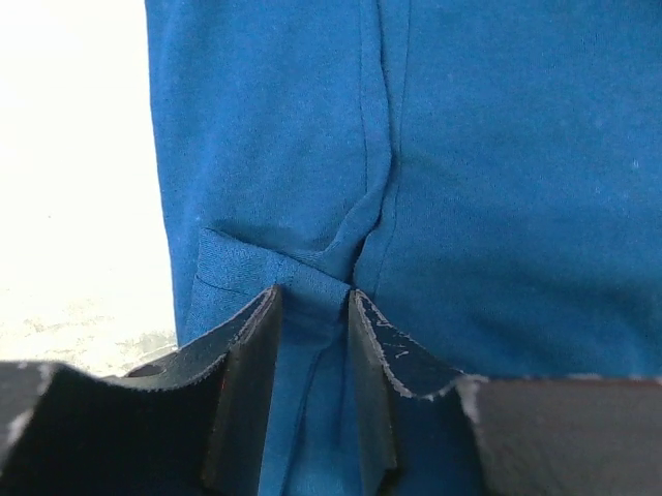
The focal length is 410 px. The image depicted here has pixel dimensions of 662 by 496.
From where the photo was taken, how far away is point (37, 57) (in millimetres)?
172

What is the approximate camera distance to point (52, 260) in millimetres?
183

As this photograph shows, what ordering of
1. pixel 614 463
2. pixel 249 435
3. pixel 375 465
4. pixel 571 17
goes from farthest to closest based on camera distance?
1. pixel 571 17
2. pixel 249 435
3. pixel 375 465
4. pixel 614 463

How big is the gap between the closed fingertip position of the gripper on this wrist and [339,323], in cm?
1.5

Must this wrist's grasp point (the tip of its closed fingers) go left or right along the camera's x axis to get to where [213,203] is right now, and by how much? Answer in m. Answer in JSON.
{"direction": "left", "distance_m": 0.039}

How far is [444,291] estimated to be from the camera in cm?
14.7

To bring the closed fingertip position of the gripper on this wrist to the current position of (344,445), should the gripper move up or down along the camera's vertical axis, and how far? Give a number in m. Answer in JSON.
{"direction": "down", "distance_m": 0.065}

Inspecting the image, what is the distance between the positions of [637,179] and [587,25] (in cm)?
5.9

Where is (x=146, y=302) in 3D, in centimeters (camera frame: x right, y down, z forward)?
(-8.2, 2.3, 18.1)

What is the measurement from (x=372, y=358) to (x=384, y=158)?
0.278 ft

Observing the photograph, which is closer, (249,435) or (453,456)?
(453,456)

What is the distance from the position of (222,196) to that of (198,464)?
4.20 inches

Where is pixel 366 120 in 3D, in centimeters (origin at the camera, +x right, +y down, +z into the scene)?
(1.4, -4.8, 14.9)

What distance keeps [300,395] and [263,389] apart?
0.050 meters

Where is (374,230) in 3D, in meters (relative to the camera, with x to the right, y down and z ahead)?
(0.016, -0.007, 0.146)

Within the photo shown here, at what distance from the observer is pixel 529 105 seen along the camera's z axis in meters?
0.149

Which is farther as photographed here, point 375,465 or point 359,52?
point 359,52

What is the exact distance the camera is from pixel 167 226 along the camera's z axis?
0.166 metres

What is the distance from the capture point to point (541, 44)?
147 mm

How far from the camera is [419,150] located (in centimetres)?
15.1

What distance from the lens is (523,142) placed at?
150 millimetres

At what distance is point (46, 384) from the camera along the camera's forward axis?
0.035 metres

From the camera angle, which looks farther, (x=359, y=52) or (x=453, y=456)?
(x=359, y=52)

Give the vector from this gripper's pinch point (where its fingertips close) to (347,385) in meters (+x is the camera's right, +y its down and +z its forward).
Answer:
(0.013, 0.039, 0.019)

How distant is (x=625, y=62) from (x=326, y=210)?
12.0 centimetres

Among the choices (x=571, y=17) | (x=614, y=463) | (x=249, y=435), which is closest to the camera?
(x=614, y=463)
